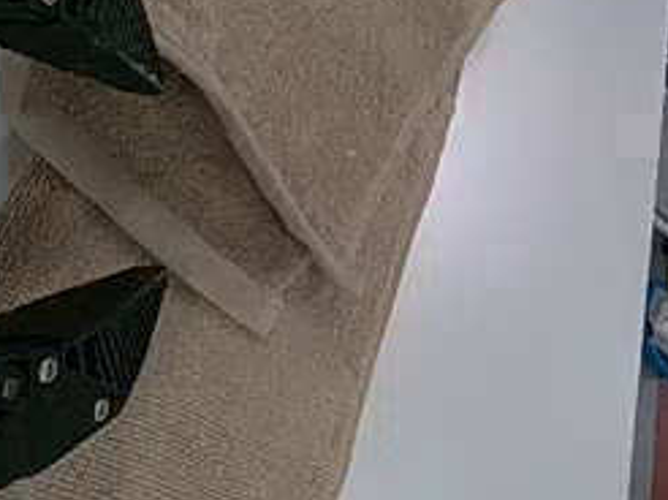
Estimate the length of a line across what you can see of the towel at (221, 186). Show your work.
Physical span ~ 17.4 cm
Endpoints: (14, 115), (406, 250)
Span in the image = sqrt((406 - 14)**2 + (250 - 115)**2) = 415 px
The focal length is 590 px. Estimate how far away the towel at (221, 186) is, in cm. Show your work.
Distance = focal length * physical span / span in the image = 590 * 17.4 / 415 = 24.7 cm
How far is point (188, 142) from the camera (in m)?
0.226
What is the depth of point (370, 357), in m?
0.265
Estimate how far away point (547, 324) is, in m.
0.364
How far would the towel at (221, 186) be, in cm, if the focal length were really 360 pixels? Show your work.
Distance = focal length * physical span / span in the image = 360 * 17.4 / 415 = 15.1 cm
